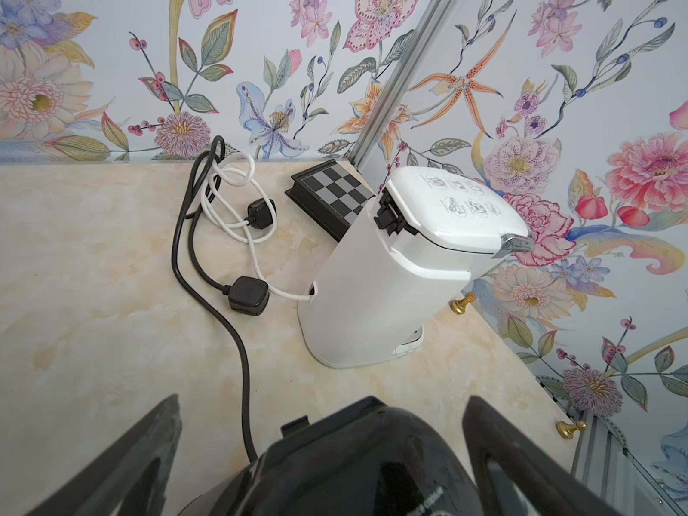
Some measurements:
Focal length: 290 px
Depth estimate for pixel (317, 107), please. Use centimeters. 62.2 centimeters
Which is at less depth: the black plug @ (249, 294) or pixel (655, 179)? the black plug @ (249, 294)
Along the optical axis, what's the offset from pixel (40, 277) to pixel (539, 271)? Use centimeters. 33.4 centimeters
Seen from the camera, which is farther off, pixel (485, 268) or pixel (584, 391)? pixel (584, 391)
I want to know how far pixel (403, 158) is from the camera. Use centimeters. 75.4 centimeters
